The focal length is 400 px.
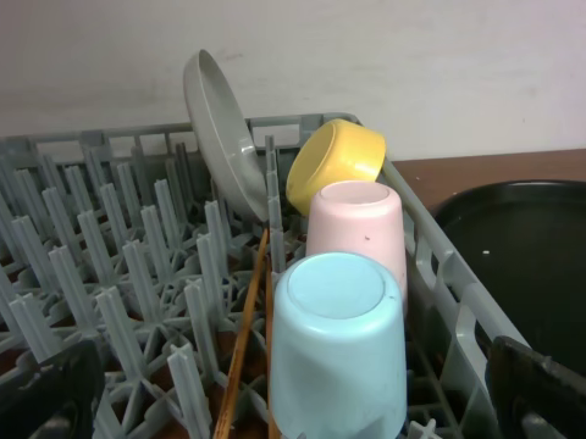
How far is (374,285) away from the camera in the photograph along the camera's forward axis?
0.176m

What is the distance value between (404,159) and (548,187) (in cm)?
21.3

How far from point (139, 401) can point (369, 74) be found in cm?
49.7

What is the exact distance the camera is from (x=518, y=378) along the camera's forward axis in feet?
0.269

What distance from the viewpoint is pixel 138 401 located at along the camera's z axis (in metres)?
0.259

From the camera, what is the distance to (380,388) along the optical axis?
16.9 centimetres

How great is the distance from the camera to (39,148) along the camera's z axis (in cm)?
52.5

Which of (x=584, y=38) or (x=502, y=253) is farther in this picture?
(x=584, y=38)

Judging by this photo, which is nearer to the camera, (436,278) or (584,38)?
(436,278)

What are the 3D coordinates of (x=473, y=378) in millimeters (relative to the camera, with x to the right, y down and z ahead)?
(101, 89, 220)

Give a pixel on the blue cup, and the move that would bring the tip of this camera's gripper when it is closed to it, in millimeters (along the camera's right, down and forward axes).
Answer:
(336,335), offset (17, 12, 61)

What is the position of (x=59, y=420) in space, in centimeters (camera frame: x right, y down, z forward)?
(-4.8, 4.1, 8.0)

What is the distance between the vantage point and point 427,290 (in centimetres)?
27.1

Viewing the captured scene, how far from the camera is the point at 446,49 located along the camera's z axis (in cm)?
55.7

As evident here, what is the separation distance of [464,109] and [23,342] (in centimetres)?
61.6

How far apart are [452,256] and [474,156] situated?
0.452 metres

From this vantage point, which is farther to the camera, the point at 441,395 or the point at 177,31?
the point at 177,31

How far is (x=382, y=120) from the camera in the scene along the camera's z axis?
0.603 metres
